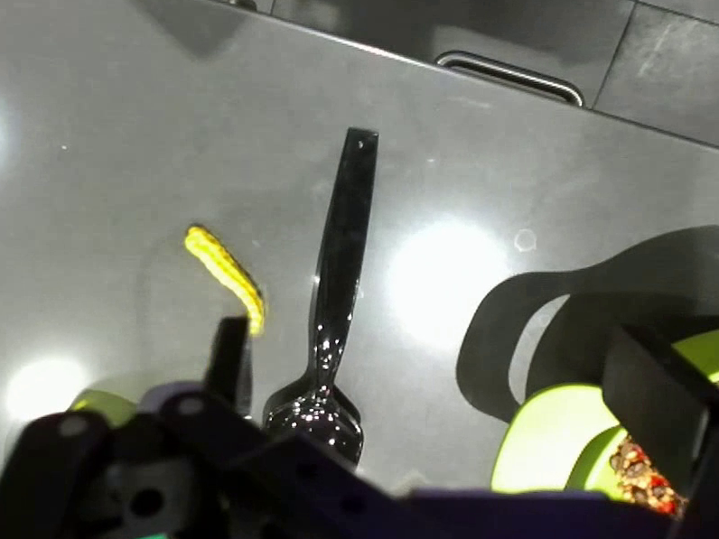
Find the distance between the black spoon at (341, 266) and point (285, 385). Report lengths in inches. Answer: About 3.2in.
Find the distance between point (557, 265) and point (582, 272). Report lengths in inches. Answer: About 0.5in.
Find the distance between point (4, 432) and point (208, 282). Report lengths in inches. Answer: About 6.8in.
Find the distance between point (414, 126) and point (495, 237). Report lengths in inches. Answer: About 2.9in.
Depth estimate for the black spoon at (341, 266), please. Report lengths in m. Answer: About 0.366m.
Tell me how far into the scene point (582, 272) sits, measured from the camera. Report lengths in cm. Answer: About 36.8cm.
